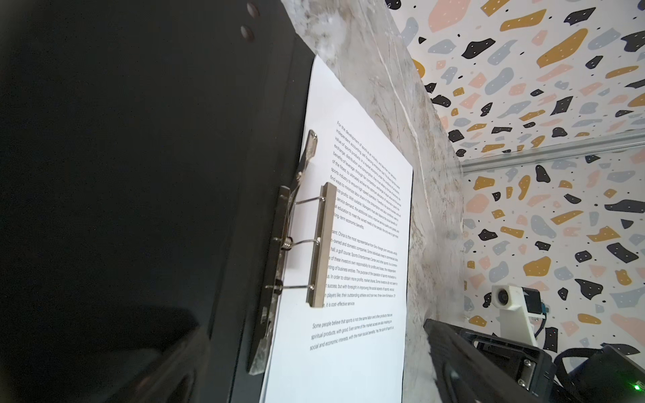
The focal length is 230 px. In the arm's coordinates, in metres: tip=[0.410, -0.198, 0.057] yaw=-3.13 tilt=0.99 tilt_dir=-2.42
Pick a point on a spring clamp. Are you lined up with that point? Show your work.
Spring clamp: pixel (319, 244)
Going straight down, the gripper lands at: (259, 321)
Offset right in the picture ≈ 0.025 m
Offset up in the picture ≈ 0.038 m
Picture right, in the arm's axes = (cos(yaw), sin(yaw)) = (cos(-3.13), sin(-3.13)) = (-1.000, -0.012)
Picture up, in the arm's axes = (-sin(yaw), cos(yaw)) = (0.012, -1.000)
Move = offset right * picture right + offset up * picture up = 0.025 * (-1.000, -0.012) + 0.038 * (0.012, -1.000) = (-0.025, -0.038) m
Goal = tip + move = (0.410, -0.198) + (-0.025, -0.038) = (0.385, -0.236) m
Length of the move = sqrt((-0.025)^2 + (-0.038)^2) = 0.045 m
Lined up (within 0.02 m)? 0.045 >= 0.02, so no
